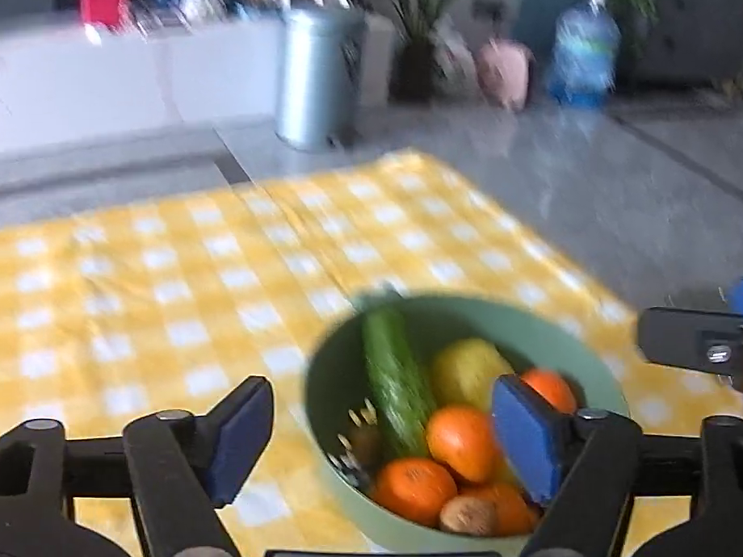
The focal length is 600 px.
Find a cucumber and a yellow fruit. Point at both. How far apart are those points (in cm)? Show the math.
Cucumber: at (399, 384), depth ≈ 35.1 cm
Yellow fruit: at (461, 374), depth ≈ 38.1 cm
Gap in the image plane ≈ 4.1 cm
Depth gap = 38.1 - 35.1 = 3.0 cm
Distance = √(gap in the image plane² + depth gap²) = √(4.1² + 3.0²) = 5.1 cm
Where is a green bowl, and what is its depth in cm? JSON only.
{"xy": [524, 337], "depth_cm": 41.3}
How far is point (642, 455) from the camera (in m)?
0.09
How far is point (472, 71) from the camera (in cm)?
225.8
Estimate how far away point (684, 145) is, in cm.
228.8
